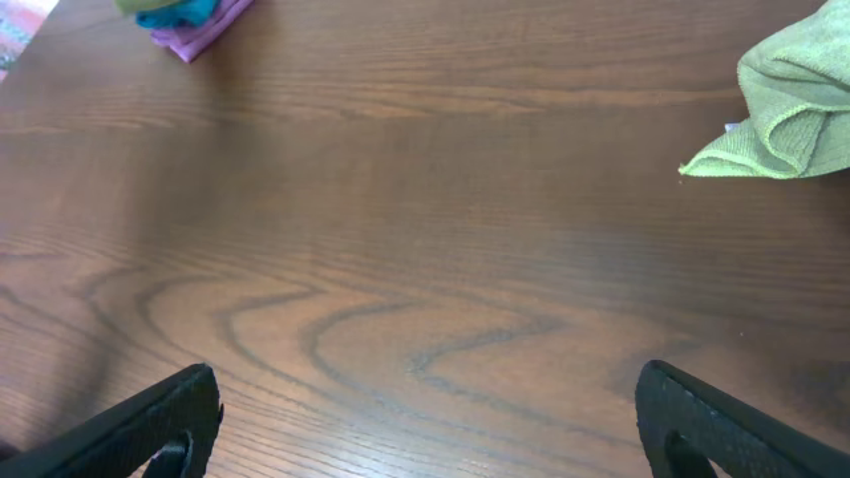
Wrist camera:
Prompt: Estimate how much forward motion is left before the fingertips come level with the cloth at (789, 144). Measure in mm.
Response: 201mm or so.

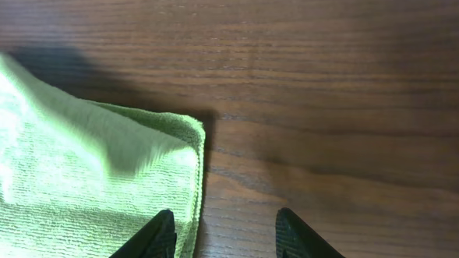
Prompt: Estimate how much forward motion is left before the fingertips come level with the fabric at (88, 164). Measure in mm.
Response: 83mm or so.

